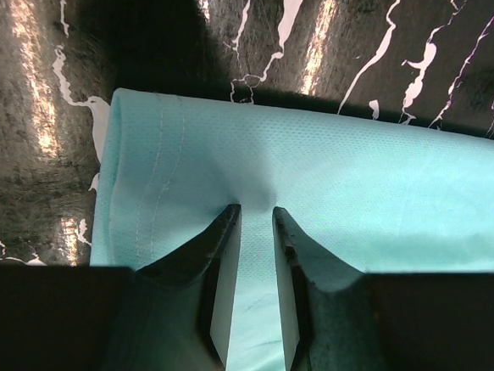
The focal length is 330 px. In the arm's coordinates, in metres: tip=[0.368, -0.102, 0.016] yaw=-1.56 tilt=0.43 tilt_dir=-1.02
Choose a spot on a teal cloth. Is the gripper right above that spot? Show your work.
Teal cloth: pixel (396, 197)
Where the gripper would land: (252, 208)
Gap right in the picture ≈ 0.088 m
Gap up in the picture ≈ -0.020 m, ignoring height (the point only appears above the landing spot because of the viewpoint)
Picture right, in the arm's axes = (cos(yaw), sin(yaw)) = (cos(-1.56), sin(-1.56)) = (0.011, -1.000)
Picture up, in the arm's axes = (-sin(yaw), cos(yaw)) = (1.000, 0.011)
Move = gap right * picture right + gap up * picture up = 0.088 * (0.011, -1.000) + (-0.020) * (1.000, 0.011) = (-0.019, -0.088) m
New position = tip + move = (0.368, -0.102) + (-0.019, -0.088) = (0.349, -0.190) m
Distance to move = sqrt((-0.019)^2 + (-0.088)^2) = 0.090 m
Lined up (within 0.02 m)? 0.090 >= 0.02, so no
